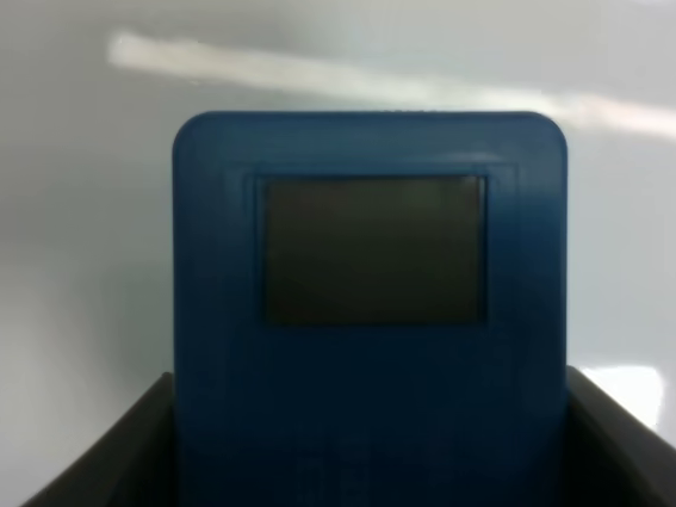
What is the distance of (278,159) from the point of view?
0.308 ft

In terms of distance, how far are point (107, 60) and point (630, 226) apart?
13.8cm

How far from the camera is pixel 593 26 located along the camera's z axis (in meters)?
0.181

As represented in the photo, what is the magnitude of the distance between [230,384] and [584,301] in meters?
0.119

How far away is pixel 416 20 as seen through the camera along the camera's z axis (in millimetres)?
182

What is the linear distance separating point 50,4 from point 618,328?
0.164 metres

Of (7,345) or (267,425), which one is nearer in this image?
(267,425)

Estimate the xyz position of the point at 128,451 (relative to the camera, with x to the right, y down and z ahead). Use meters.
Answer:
(-0.025, 0.024, 0.088)

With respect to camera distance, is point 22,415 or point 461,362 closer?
point 461,362

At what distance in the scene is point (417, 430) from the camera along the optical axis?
9.4 cm

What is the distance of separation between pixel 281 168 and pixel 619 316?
0.124 m

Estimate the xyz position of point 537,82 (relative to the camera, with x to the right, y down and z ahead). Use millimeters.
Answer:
(50, -43, 182)

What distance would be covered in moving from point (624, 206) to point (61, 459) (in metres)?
0.157

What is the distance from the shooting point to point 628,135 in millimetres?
183

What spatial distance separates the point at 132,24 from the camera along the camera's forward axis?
0.181m

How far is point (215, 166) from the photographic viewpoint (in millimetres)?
94

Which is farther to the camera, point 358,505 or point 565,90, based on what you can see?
point 565,90

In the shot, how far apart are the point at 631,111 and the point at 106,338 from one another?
144mm

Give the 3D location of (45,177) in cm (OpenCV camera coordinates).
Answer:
(-7.3, -1.9, 18.1)

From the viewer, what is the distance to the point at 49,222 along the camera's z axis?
18.1 cm

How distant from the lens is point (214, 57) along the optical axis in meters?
0.181
